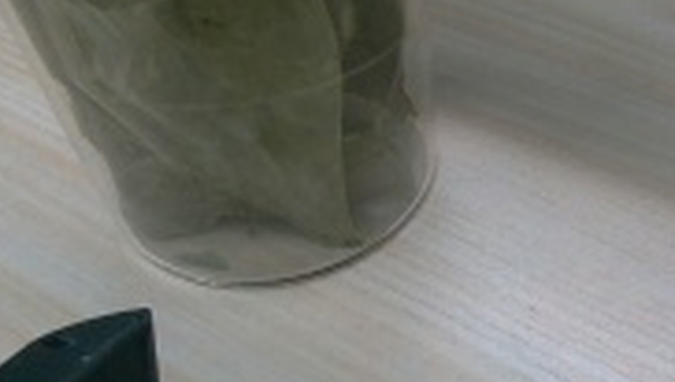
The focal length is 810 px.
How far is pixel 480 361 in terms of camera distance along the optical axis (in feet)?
0.422

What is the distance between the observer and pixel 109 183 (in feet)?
0.474

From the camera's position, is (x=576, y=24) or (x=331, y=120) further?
(x=576, y=24)

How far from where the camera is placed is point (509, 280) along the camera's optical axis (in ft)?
0.458

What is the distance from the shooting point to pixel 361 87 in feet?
0.419

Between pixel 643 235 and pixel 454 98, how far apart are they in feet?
0.175

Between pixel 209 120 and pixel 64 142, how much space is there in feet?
0.228

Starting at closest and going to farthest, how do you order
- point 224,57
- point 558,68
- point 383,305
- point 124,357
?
point 124,357 → point 224,57 → point 383,305 → point 558,68

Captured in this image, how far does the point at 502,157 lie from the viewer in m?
0.161

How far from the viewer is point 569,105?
0.170m

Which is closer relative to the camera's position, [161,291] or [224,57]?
[224,57]

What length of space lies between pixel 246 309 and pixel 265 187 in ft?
0.078

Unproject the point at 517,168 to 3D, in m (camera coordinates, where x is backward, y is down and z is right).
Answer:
(-0.159, -0.004, 0.036)

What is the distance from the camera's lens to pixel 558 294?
136 mm

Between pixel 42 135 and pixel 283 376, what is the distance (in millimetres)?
85

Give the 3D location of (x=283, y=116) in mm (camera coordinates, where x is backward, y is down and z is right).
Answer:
(-125, -11, -7)

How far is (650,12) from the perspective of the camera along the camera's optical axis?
0.189 metres

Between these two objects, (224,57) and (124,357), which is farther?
(224,57)

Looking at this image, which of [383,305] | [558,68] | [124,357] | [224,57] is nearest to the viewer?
[124,357]

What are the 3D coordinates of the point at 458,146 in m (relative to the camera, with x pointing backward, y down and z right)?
(-0.165, -0.009, 0.025)

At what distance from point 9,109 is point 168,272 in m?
0.066

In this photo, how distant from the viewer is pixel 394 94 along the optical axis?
0.134 meters

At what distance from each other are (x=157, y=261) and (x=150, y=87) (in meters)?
0.043
